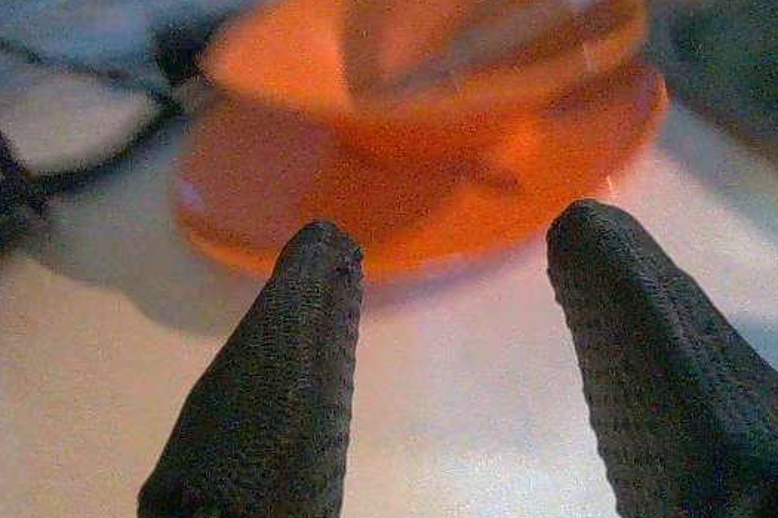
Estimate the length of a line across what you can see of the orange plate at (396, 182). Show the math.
Real size: about 19.7 cm
Opposite edges: (177, 203), (627, 160)
Size in pixels = sqrt((627 - 177)^2 + (203 - 160)^2) = 452 px
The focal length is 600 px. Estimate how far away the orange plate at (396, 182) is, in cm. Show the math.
Depth = focal length * real size / size in pixels = 600 * 19.7 / 452 = 26.2 cm
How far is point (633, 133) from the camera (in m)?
0.263
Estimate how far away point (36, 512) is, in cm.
17.0
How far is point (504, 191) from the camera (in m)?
0.252
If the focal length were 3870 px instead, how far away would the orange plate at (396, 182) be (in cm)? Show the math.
Depth = focal length * real size / size in pixels = 3870 * 19.7 / 452 = 168.7 cm
